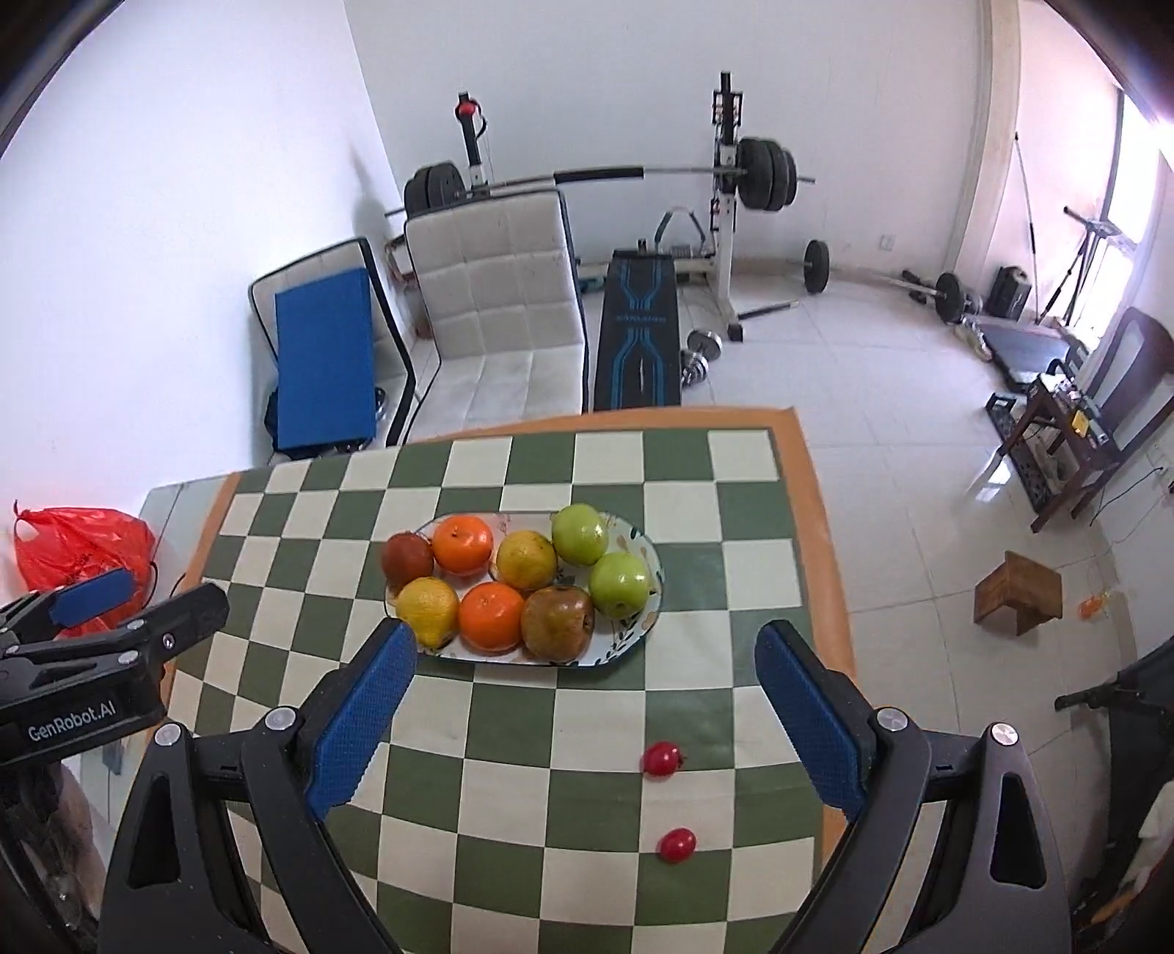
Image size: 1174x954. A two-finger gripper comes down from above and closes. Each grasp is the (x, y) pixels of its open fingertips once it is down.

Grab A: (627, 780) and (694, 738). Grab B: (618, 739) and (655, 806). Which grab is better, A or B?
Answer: A

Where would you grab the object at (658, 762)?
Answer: [[657, 731], [665, 787]]

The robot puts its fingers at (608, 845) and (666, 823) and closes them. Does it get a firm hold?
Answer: No

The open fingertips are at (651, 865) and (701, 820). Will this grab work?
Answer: Yes

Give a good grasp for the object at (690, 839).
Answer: [[649, 856], [705, 830]]

